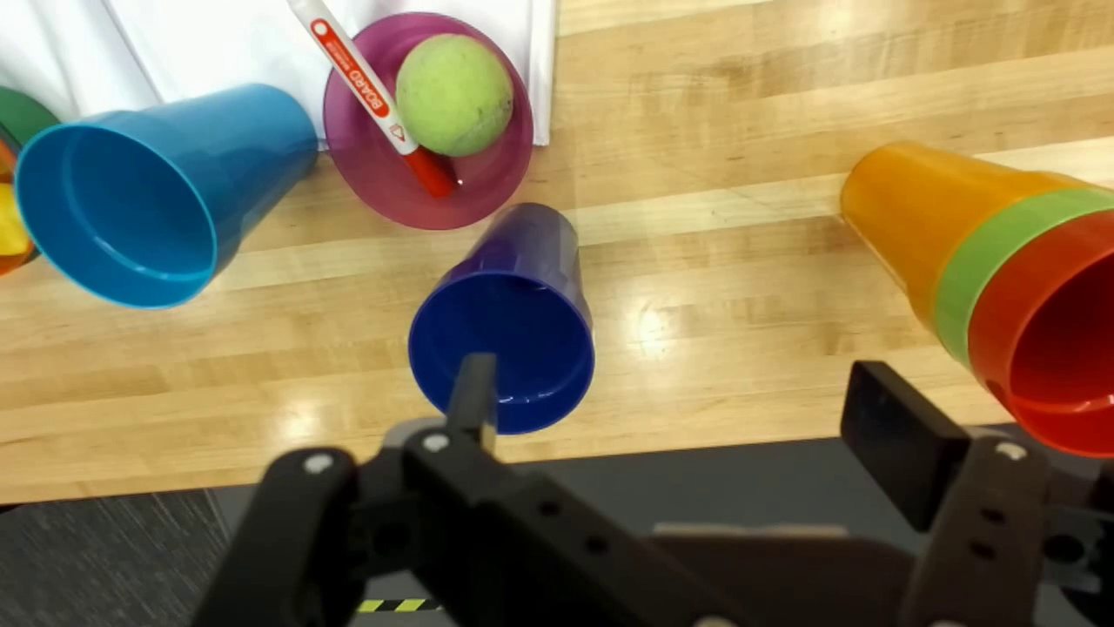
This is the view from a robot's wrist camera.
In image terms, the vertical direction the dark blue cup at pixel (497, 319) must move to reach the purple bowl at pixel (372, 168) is up.
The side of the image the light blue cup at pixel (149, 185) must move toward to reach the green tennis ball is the right.
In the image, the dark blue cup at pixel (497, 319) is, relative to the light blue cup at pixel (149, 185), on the right.
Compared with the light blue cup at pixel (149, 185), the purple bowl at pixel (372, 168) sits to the right in the photo.
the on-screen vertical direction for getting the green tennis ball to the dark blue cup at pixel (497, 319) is down
